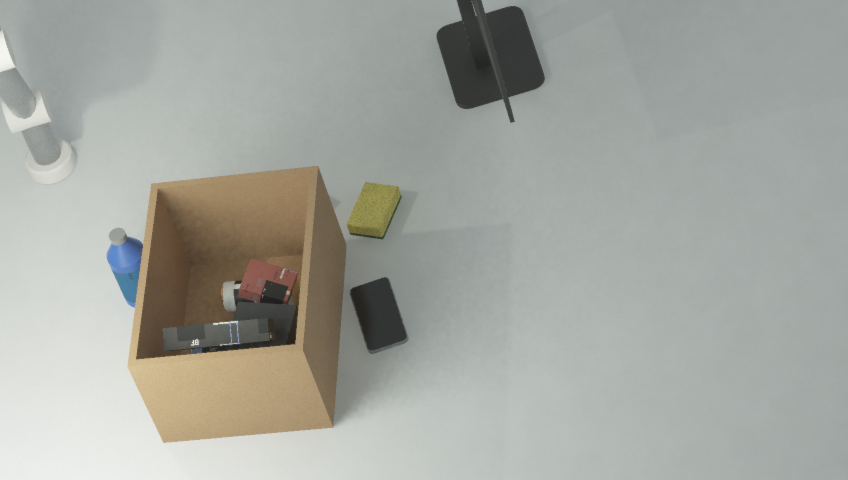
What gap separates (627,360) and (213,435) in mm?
718

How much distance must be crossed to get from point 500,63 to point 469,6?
0.165 metres

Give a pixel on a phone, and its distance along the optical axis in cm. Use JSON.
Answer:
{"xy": [378, 315], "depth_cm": 510.0}

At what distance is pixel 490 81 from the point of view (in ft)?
17.703

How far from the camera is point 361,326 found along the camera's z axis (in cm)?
509.2

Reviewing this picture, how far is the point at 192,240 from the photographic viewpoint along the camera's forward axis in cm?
521.4

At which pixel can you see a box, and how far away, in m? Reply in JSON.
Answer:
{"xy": [267, 283], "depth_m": 5.083}

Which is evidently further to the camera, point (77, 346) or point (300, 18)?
point (300, 18)

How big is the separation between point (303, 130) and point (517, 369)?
28.73 inches

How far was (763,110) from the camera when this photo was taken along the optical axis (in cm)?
522.7

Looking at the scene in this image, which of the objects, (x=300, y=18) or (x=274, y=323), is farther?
(x=300, y=18)

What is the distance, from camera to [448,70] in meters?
5.436

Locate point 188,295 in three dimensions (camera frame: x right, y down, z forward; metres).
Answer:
(-0.420, 0.099, 5.227)

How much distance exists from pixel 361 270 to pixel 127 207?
49.8cm

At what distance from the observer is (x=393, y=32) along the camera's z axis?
5.542 m

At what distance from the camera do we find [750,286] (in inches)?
196.13

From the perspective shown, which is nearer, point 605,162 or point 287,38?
point 605,162

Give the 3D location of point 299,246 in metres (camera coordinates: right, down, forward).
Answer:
(-0.221, 0.012, 5.215)

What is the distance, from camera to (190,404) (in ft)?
16.206
